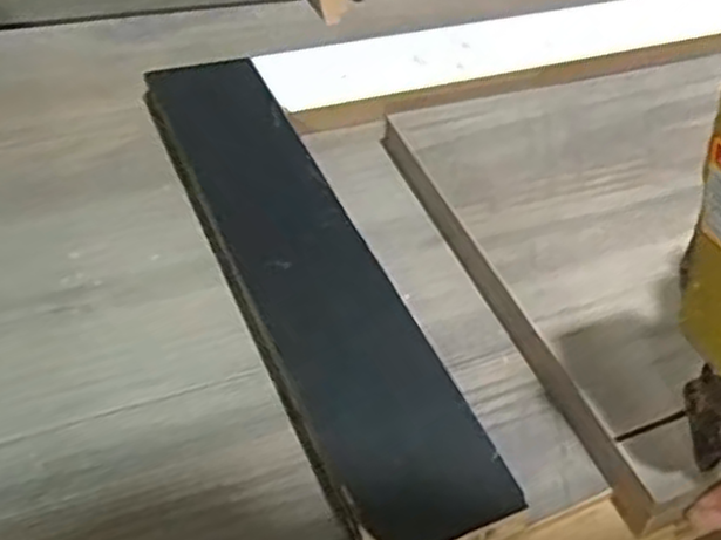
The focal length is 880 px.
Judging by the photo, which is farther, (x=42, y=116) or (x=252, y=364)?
(x=42, y=116)

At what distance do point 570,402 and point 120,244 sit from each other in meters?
0.198

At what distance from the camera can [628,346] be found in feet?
1.097

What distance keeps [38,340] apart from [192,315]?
55 millimetres

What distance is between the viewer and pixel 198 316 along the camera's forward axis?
360 mm

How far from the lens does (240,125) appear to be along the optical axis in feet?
1.399

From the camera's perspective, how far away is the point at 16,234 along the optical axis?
0.388 metres

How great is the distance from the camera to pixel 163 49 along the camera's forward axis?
0.497 m

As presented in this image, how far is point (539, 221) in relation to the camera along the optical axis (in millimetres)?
384

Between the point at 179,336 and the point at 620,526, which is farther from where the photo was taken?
the point at 179,336

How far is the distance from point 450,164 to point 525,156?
3.8 centimetres

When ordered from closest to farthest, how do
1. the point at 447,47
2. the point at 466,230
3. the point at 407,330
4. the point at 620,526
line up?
the point at 620,526 < the point at 407,330 < the point at 466,230 < the point at 447,47

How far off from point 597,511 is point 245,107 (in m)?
0.252

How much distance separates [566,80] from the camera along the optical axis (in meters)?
0.482

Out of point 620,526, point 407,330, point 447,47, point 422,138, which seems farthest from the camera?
point 447,47

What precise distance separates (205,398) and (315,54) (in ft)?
0.707

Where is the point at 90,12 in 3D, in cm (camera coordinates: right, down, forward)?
(-14.7, -14.3, 50.7)

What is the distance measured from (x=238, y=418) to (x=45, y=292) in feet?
0.325

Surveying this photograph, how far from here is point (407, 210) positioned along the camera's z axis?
1.353ft

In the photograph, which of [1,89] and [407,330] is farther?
[1,89]

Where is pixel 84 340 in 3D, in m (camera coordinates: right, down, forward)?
(-0.102, 0.026, 0.349)

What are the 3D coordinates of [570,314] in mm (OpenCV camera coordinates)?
(84, 18, 345)

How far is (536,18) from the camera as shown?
20.64 inches
